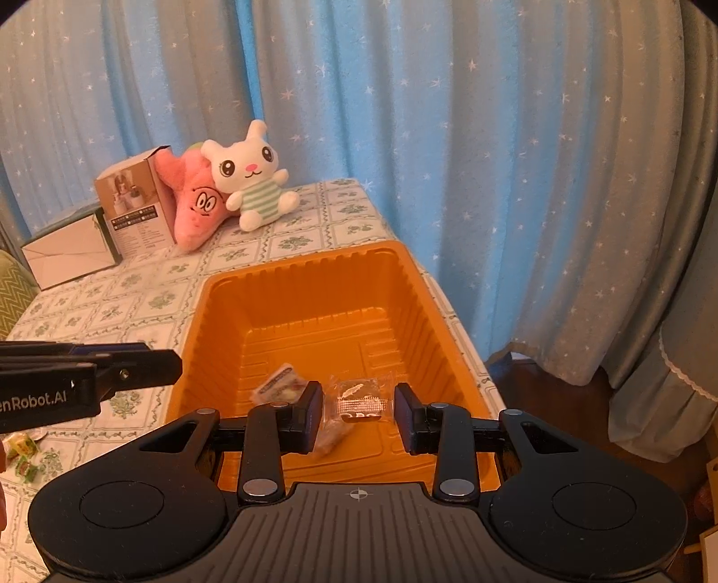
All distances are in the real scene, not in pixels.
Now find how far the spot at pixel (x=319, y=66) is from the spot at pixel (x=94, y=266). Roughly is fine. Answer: ~623 mm
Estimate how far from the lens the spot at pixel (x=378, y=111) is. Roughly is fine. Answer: Around 671 mm.
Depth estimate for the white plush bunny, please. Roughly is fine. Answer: 514 mm from the camera.
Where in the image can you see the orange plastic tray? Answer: (x=287, y=314)
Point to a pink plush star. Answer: (x=198, y=202)
